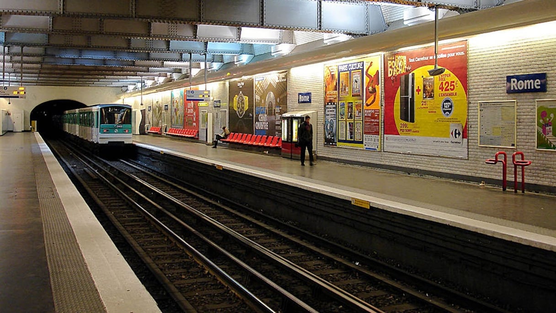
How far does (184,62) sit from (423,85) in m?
16.1

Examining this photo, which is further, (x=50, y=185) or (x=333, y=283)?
(x=50, y=185)

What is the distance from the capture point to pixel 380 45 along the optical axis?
12711mm

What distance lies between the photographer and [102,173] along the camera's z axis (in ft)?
69.8

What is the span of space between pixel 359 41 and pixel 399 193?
5.14 metres

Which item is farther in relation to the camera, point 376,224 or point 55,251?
point 376,224

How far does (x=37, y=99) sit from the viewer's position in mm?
46156

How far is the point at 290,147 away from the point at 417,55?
6510 millimetres

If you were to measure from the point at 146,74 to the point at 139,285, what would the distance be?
30.6 meters

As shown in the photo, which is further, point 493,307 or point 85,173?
point 85,173

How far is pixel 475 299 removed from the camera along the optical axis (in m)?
6.30

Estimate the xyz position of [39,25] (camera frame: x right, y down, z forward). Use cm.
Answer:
(-685, -376, 1510)

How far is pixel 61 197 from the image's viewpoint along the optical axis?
1023cm

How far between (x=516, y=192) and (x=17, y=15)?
45.2 ft

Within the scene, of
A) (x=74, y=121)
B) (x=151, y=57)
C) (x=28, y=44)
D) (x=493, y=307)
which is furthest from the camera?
(x=74, y=121)

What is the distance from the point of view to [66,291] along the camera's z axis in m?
4.43

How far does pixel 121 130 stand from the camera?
25922 mm

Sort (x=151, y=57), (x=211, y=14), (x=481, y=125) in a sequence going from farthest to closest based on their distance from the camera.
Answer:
(x=151, y=57), (x=211, y=14), (x=481, y=125)

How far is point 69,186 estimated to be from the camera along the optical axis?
12.1m

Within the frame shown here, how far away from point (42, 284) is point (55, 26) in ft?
41.3

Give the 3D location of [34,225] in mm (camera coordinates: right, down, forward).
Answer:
(-3445, 972, 7426)

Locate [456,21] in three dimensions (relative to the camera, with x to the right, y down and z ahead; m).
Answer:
(3.61, -2.72, 10.62)

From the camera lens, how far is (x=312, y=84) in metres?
17.1
